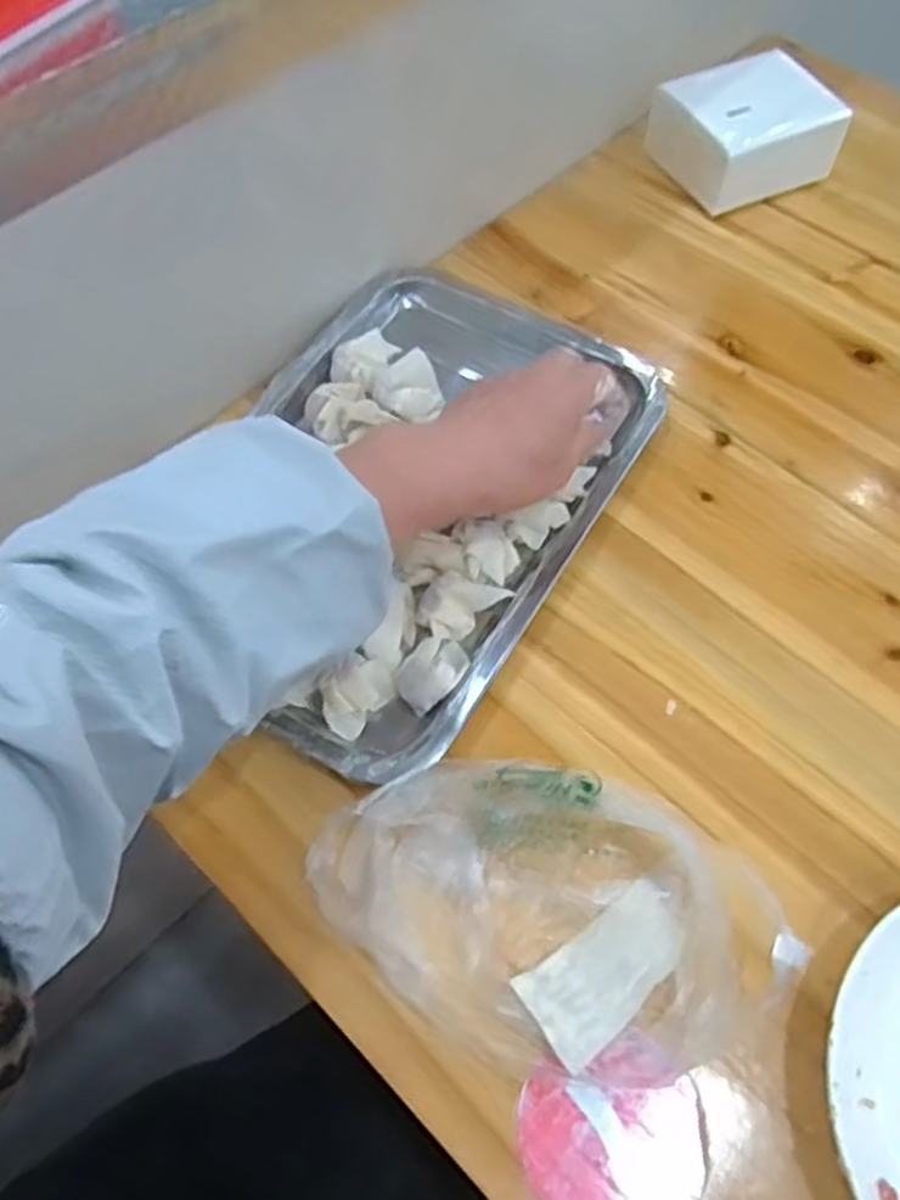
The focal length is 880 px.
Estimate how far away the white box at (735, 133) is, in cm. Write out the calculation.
Endpoints: (653, 161), (841, 99)
True size: about 14.1 cm
Size in pixels = sqrt((841 - 653)^2 + (161 - 99)^2) = 198 px
Depth = focal length * true size / size in pixels = 880 * 14.1 / 198 = 62.7 cm
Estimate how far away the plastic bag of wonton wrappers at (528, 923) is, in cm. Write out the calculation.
Endpoints: (328, 923), (787, 923)
True size: about 19.4 cm
Size in pixels = 787 - 328 = 459 px
Depth = focal length * true size / size in pixels = 880 * 19.4 / 459 = 37.2 cm
